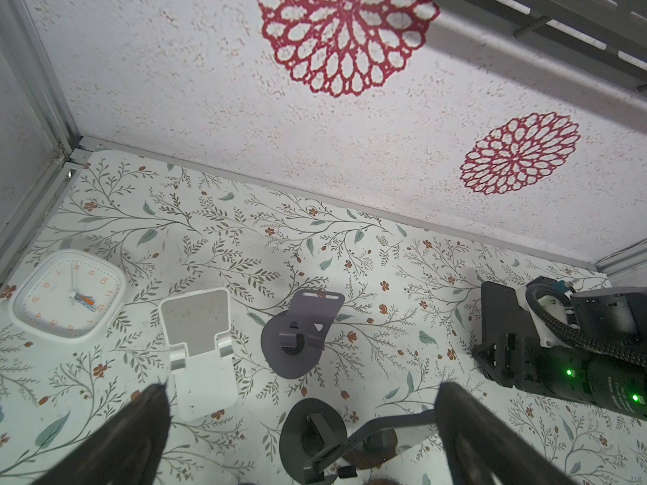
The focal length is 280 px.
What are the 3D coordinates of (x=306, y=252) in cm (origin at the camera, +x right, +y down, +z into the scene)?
(-3.0, 1.5, 45.7)

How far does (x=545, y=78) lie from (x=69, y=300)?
64.0 centimetres

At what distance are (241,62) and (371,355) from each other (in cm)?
41.3

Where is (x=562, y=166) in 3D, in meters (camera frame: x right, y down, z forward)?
(0.418, -0.125, 0.510)

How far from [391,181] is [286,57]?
0.28 metres

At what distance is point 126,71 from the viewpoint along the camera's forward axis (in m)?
0.38

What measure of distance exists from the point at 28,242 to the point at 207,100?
30.2cm

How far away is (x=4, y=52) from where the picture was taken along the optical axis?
1.059 ft

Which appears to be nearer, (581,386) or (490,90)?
(581,386)

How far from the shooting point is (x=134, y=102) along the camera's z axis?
0.41 meters

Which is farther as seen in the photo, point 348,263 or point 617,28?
point 348,263

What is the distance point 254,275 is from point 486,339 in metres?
0.38

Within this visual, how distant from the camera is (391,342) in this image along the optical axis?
0.43 meters

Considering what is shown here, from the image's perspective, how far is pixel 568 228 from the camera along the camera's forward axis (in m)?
0.64

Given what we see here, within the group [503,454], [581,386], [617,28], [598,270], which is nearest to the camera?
[503,454]

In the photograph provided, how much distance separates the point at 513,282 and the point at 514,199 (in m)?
0.15

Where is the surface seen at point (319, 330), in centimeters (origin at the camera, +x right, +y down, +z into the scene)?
(-0.6, 9.9, 34.1)

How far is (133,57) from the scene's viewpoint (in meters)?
0.36

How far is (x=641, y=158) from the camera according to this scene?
0.49 meters

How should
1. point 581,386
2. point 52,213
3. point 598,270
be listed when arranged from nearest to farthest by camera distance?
1. point 581,386
2. point 52,213
3. point 598,270

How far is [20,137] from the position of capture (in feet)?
1.23

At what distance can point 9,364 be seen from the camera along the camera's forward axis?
0.28 m

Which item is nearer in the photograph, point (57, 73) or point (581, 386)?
point (581, 386)
